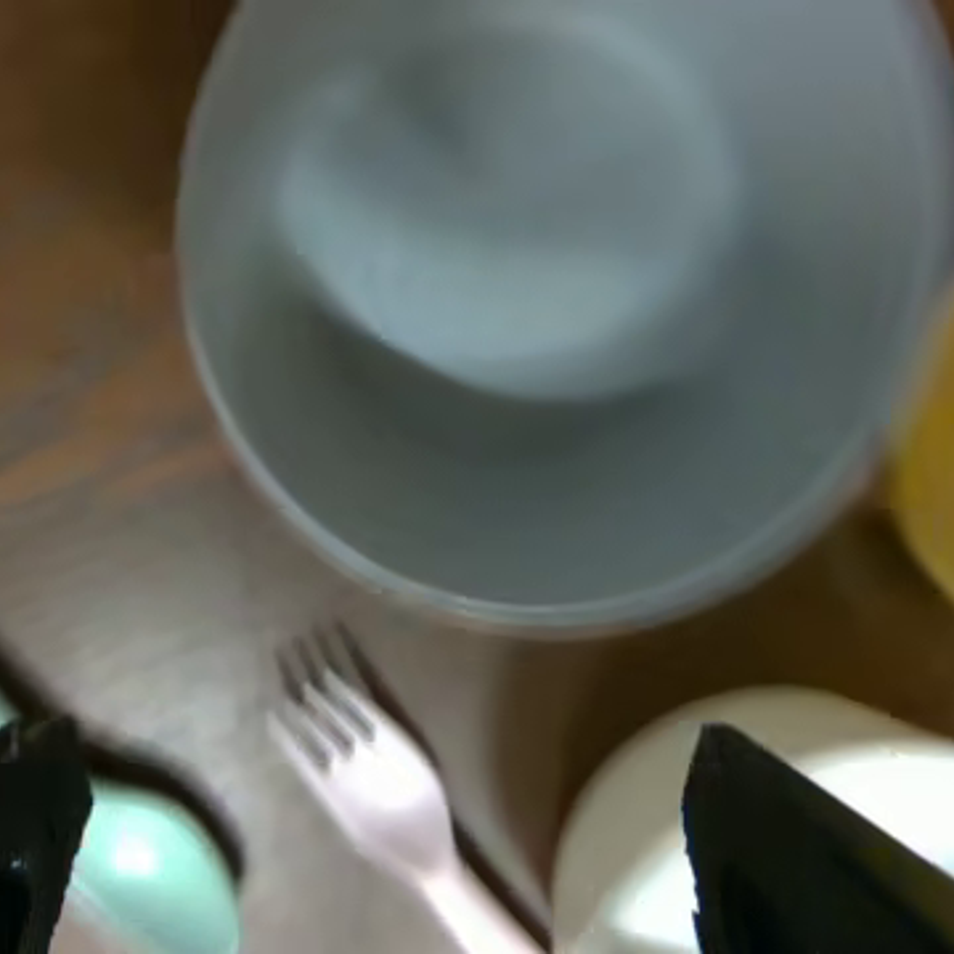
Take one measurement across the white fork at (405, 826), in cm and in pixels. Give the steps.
Real size ~ 2.3 cm
Edges: (365, 858), (443, 798)
Size in pixels = sqrt((443 - 365)**2 + (858 - 798)**2) = 98 px
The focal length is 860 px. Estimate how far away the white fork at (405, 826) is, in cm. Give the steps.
Depth = focal length * real size / size in pixels = 860 * 2.3 / 98 = 20.2 cm
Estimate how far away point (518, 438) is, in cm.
18.1
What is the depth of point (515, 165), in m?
0.17
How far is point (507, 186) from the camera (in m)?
0.17
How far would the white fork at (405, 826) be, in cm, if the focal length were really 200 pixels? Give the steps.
Depth = focal length * real size / size in pixels = 200 * 2.3 / 98 = 4.7 cm
